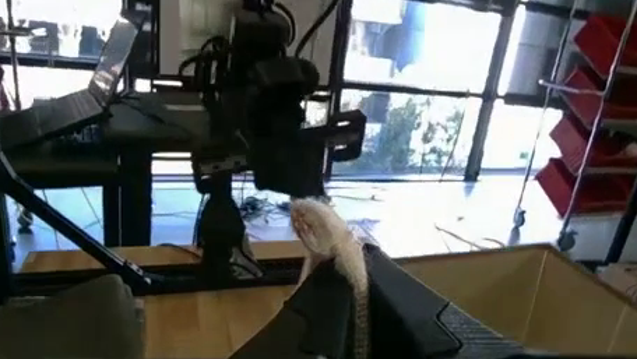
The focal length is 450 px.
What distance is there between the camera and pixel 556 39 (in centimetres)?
372.3

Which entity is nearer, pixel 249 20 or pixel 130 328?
pixel 249 20

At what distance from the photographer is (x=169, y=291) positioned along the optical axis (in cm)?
83.3

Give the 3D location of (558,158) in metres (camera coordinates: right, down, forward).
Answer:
(1.737, -0.151, 3.288)

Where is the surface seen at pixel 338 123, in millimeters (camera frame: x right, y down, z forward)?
(21, -58, 474)

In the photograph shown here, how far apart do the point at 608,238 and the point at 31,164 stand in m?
3.395

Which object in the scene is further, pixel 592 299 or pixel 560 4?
pixel 560 4

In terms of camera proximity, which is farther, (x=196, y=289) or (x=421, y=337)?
(x=196, y=289)

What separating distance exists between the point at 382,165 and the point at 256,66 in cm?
342.7

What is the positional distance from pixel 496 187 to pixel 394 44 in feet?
5.493

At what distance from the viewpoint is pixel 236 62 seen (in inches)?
18.66

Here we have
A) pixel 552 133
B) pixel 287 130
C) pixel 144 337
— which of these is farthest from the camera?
pixel 552 133

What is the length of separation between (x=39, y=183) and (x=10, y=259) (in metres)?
0.346

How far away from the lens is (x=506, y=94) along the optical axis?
150.16 inches

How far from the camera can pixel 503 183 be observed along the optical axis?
4.137 m

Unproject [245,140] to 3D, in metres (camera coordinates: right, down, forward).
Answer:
(-0.074, -0.039, 0.457)

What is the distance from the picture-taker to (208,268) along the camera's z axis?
2.767 feet

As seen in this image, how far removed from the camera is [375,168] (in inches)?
150.42

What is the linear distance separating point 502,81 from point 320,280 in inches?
160.14

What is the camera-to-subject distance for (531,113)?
3.938 m

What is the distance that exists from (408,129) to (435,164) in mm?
418

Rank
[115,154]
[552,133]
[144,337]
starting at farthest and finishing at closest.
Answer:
1. [552,133]
2. [115,154]
3. [144,337]

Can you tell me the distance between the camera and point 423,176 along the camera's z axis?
3942mm
